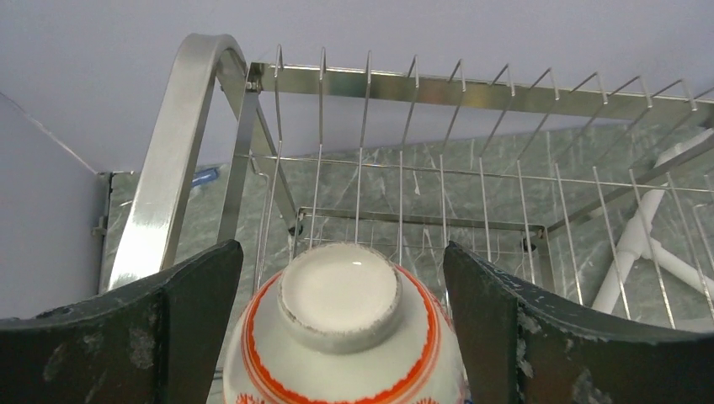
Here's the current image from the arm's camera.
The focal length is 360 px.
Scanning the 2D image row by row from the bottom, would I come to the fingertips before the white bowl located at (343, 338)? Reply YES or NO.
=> NO.
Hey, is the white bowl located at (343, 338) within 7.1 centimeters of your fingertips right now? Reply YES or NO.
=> YES.
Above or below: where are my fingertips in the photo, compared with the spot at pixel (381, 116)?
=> Below.
